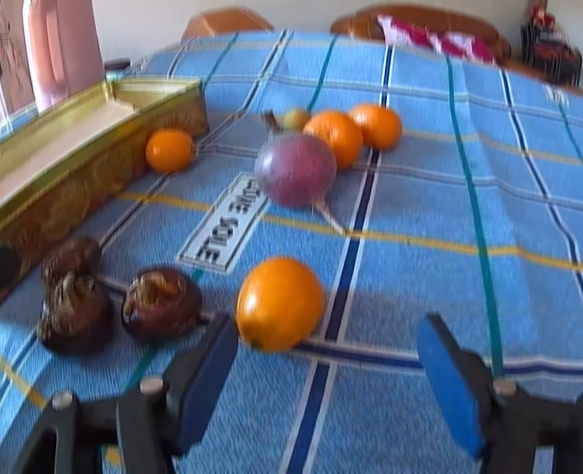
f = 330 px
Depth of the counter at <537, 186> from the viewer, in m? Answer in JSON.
{"result_m": 0.221}
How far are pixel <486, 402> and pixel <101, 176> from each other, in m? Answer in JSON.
{"result_m": 0.260}
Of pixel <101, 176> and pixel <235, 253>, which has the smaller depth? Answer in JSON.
{"result": "pixel <235, 253>"}
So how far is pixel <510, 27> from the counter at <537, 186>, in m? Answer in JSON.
{"result_m": 4.142}
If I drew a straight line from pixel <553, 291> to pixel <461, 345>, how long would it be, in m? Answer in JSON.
{"result_m": 0.076}
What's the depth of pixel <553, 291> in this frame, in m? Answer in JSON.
{"result_m": 0.143}
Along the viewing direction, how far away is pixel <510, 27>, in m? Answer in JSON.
{"result_m": 2.636}
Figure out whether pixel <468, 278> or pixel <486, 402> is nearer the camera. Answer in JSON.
{"result": "pixel <486, 402>"}
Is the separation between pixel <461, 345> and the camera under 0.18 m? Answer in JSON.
{"result": true}
